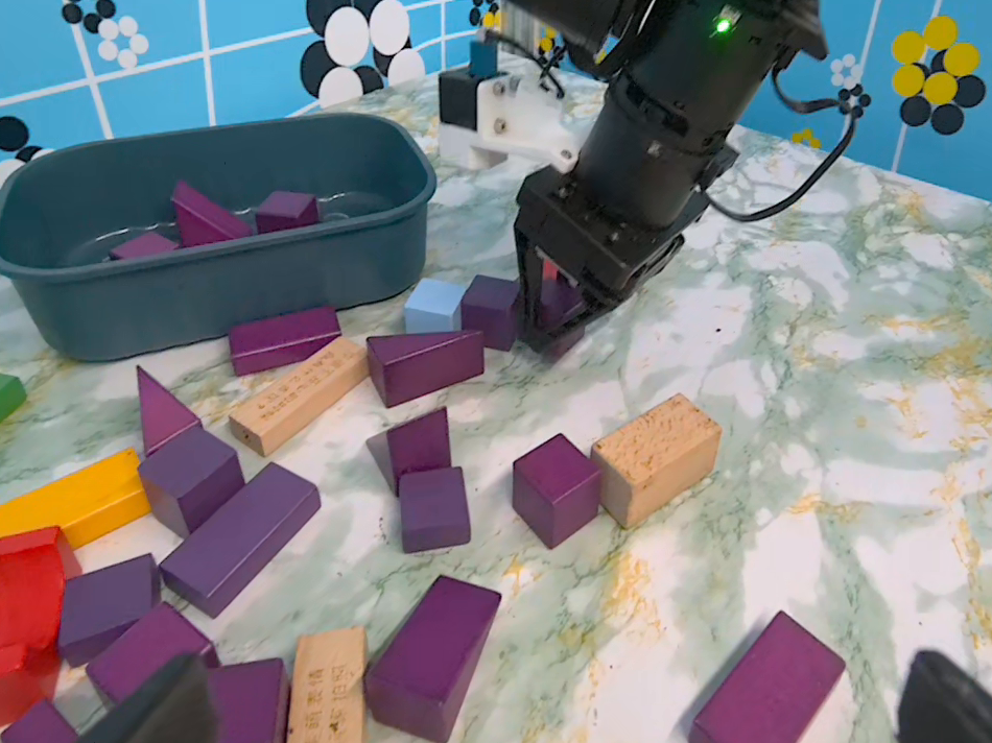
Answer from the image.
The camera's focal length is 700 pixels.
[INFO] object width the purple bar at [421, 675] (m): 0.032
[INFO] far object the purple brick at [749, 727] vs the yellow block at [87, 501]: yellow block
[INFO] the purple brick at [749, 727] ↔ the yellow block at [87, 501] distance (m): 0.283
